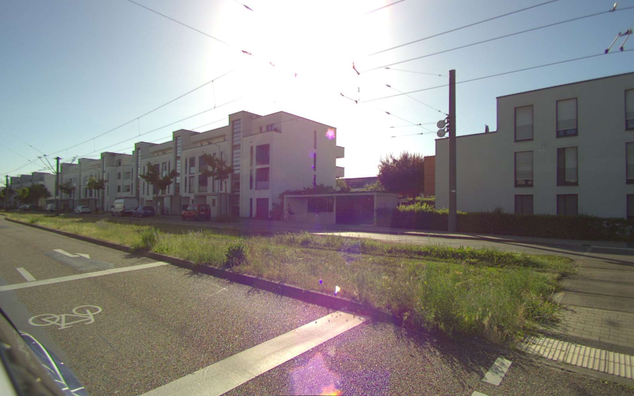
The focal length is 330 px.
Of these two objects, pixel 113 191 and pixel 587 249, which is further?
pixel 113 191

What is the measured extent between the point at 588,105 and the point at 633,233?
317 inches

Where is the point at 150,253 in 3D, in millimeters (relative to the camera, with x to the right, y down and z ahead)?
(-4409, 1506, 9002)

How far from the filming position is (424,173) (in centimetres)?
2727

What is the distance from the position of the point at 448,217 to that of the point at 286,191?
1847cm

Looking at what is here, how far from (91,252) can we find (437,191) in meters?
22.3

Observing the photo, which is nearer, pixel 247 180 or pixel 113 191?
pixel 247 180

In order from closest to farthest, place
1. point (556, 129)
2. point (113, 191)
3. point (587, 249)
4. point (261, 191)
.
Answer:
point (587, 249), point (556, 129), point (261, 191), point (113, 191)

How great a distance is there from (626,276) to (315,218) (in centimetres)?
2852

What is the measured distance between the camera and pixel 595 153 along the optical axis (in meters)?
19.2

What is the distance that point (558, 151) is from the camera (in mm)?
20388

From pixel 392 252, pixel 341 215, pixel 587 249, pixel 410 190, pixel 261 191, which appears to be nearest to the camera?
pixel 392 252

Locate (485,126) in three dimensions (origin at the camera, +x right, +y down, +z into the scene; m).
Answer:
(14.31, -5.65, 27.17)

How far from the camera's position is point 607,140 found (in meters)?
18.9

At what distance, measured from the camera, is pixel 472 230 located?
19.9 m

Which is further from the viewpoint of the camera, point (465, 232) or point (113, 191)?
point (113, 191)

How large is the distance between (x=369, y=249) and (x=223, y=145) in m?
37.4

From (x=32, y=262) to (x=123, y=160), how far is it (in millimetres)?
72511

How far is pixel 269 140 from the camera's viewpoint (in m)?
38.0

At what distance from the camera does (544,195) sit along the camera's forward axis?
2077cm

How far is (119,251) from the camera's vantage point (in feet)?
33.2

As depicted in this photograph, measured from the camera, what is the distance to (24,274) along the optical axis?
7.06 m

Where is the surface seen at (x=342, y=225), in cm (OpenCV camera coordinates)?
(248, 226, 2709)
